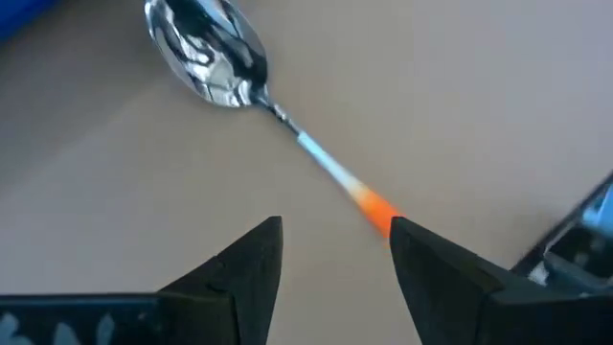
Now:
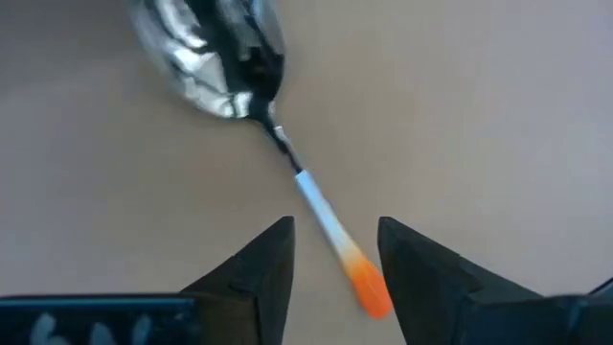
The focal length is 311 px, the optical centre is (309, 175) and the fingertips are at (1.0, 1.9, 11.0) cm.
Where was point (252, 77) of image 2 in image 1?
[246, 72]
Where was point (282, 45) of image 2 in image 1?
[261, 46]
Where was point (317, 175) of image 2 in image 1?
[315, 134]
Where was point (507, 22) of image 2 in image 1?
out of view
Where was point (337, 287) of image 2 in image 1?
[350, 225]
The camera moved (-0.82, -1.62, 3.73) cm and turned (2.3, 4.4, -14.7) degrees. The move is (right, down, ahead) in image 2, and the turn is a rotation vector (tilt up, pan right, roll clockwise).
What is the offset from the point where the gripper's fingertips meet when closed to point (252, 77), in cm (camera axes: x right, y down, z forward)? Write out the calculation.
In image 1: (246, 72)
Lens distortion: small
With the camera's turn undone = (246, 72) rotated by (-2.3, -4.4, 14.7) degrees = (249, 68)
Shift in y = 68 - 77 = -9 px, too small to triangulate
Estimated depth: about 11.7 cm
Right of the camera = (x - centre x) * depth / focal length = (252 - 309) * 11.7 / 311 = -2.1 cm
Down from the camera = (y - centre y) * depth / focal length = (77 - 175) * 11.7 / 311 = -3.7 cm
Offset = (right, down, depth) - fingertips = (-2.1, -3.7, 11.7) - (1.0, 1.9, 11.0) = (-3.1, -5.6, 0.7) cm
Between the fingers? no
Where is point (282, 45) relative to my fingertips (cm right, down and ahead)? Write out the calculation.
In image 1: (261, 46)
Lens distortion: small, but the parallax is too slight for a reliable depth
Estimated depth: about 11.7 cm
Right of the camera = (x - centre x) * depth / focal length = (282 - 309) * 11.7 / 311 = -1.0 cm
Down from the camera = (y - centre y) * depth / focal length = (45 - 175) * 11.7 / 311 = -4.9 cm
Offset = (right, down, depth) - fingertips = (-1.0, -4.9, 11.7) - (1.0, 1.9, 11.0) = (-2.0, -6.8, 0.7) cm
Between the fingers? no
